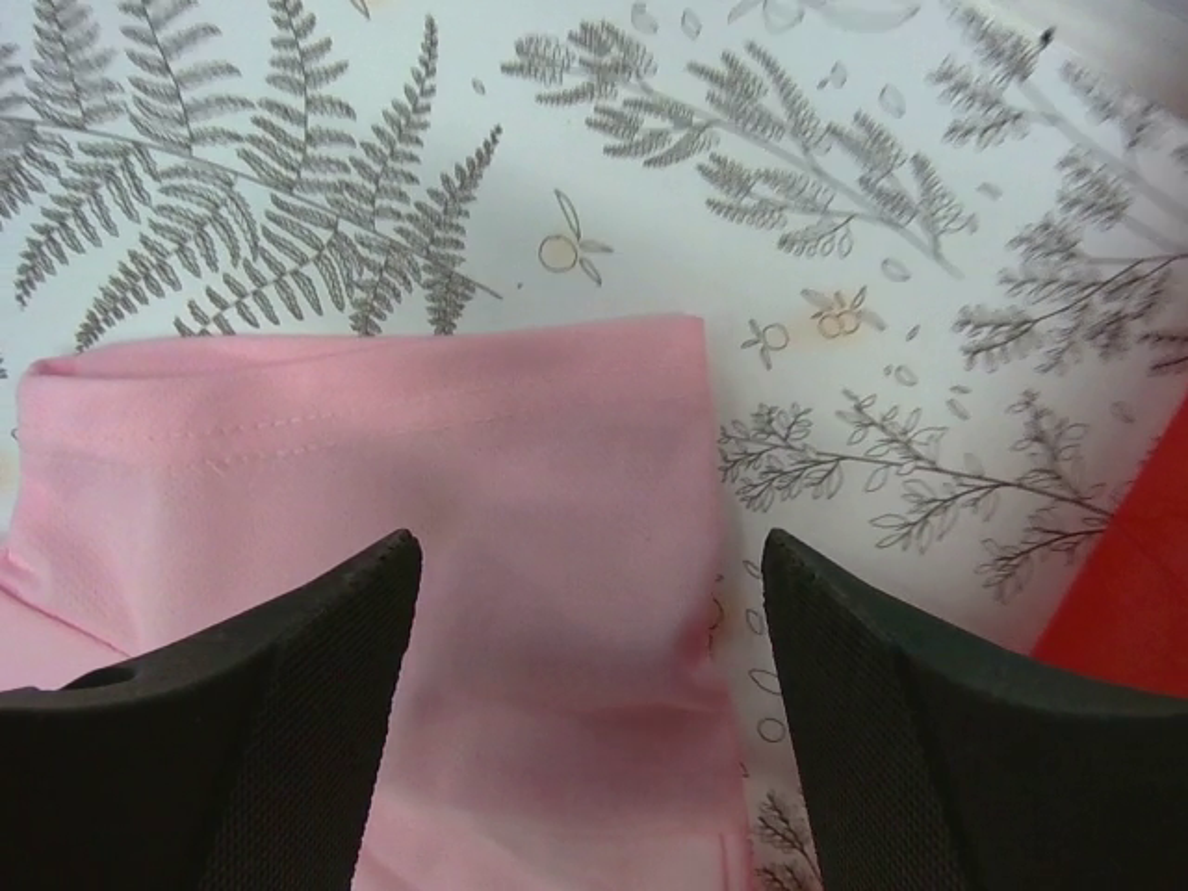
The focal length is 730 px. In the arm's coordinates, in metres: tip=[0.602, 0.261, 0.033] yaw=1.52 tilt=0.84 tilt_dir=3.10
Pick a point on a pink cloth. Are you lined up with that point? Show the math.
Pink cloth: pixel (199, 474)
Spot straight below the gripper: (590, 535)
Offset right in the picture ≈ -0.089 m
Offset up in the picture ≈ 0.014 m
Picture right, in the arm's axes = (cos(yaw), sin(yaw)) = (cos(1.52), sin(1.52)) = (0.051, 0.999)
Picture up, in the arm's axes = (-sin(yaw), cos(yaw)) = (-0.999, 0.051)
Move = offset right × picture right + offset up × picture up = -0.089 × (0.051, 0.999) + 0.014 × (-0.999, 0.051) = (-0.019, -0.088) m
Target = tip + move = (0.602, 0.261) + (-0.019, -0.088) = (0.583, 0.173) m
Length of the move = √((-0.019)² + (-0.088)²) = 0.090 m
Lined up (within 0.02 m)? 0.090 ≥ 0.02, so no
